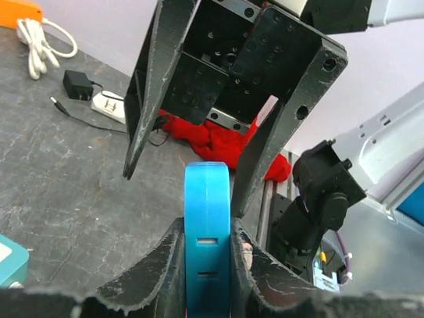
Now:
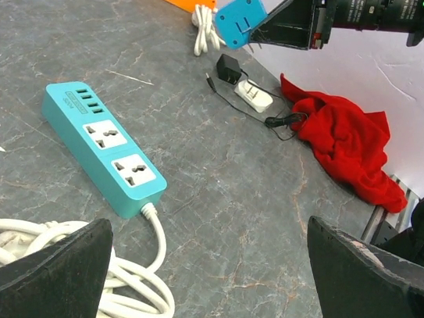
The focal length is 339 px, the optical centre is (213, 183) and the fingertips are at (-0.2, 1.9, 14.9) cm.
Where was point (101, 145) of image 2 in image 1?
out of view
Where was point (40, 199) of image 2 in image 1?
out of view
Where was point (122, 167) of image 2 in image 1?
out of view
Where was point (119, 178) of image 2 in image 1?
out of view
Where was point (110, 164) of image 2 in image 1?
out of view
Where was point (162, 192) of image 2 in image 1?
[28, 262]
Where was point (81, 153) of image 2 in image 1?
out of view
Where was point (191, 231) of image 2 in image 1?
[79, 291]
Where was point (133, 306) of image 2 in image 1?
out of view
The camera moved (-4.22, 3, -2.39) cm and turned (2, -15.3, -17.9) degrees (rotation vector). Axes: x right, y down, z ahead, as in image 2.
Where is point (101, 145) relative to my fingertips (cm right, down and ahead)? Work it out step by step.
Match in image 1: out of view, so can't triangulate
Depth ≈ 32.8 cm
Right of the camera = (x - centre x) · depth / focal length = (101 - 213) · 32.8 / 339 = -10.8 cm
Down from the camera = (y - centre y) · depth / focal length = (145 - 183) · 32.8 / 339 = -3.7 cm
Offset = (right, down, depth) - fingertips = (-10.8, -3.7, 32.8) - (-0.2, 1.9, 14.9) = (-10.6, -5.6, 17.9) cm
Between the fingers? no
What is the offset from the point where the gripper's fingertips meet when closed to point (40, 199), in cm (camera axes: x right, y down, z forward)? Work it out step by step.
Match in image 1: out of view, so can't triangulate
Depth ≈ 29.3 cm
Right of the camera = (x - centre x) · depth / focal length = (40 - 213) · 29.3 / 339 = -15.0 cm
Down from the camera = (y - centre y) · depth / focal length = (199 - 183) · 29.3 / 339 = 1.4 cm
Offset = (right, down, depth) - fingertips = (-15.0, 1.4, 29.3) - (-0.2, 1.9, 14.9) = (-14.8, -0.5, 14.4) cm
Between the fingers? no
